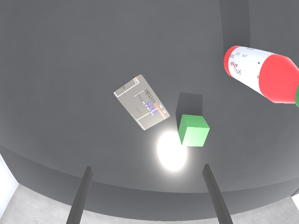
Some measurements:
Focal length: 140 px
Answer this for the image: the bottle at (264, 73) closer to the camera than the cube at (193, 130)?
Yes
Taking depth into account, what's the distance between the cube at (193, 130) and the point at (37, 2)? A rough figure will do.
Close to 336 millimeters.
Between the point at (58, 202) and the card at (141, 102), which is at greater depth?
That would be the point at (58, 202).
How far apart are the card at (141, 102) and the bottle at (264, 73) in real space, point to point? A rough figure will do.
Somewhere around 176 millimeters.
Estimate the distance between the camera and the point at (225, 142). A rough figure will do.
I'd estimate 270 millimeters.
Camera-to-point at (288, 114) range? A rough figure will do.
The point at (288, 114) sits about 240 millimeters away.
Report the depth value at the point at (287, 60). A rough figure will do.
88 millimeters.
